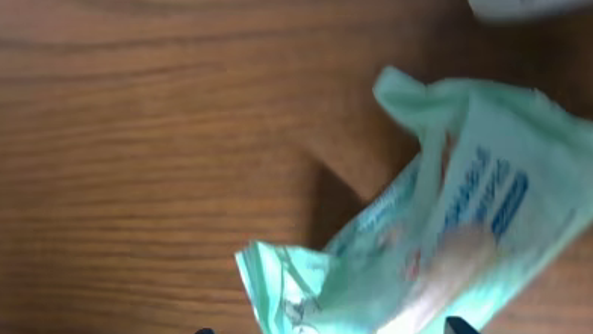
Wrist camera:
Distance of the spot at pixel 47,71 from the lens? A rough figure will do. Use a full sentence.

Looking through the camera, the spot at pixel 47,71 is about 9 in away.

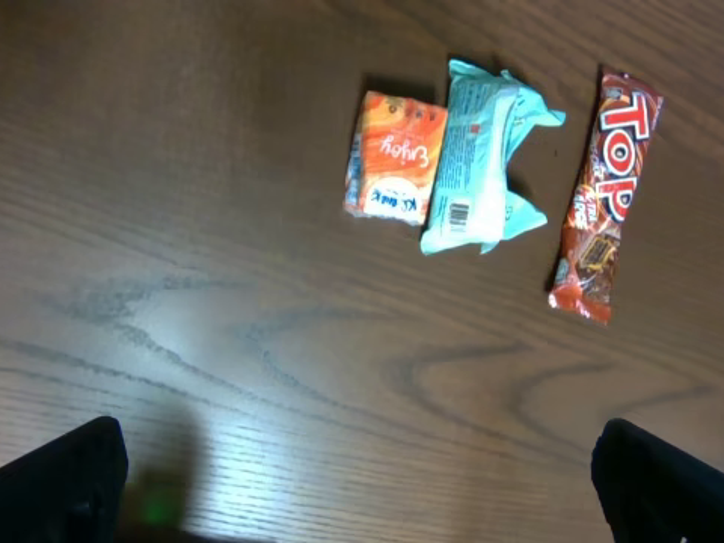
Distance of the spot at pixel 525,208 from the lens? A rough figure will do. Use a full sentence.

Looking through the camera, the spot at pixel 525,208 is about 13 in away.

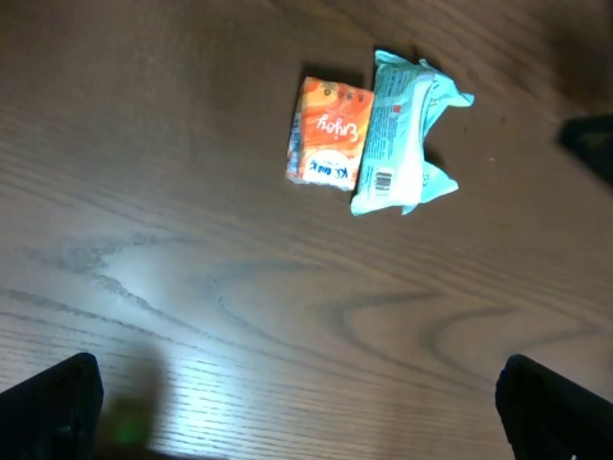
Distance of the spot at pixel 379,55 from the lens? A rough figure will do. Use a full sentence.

Looking through the camera, the spot at pixel 379,55 is about 13 in away.

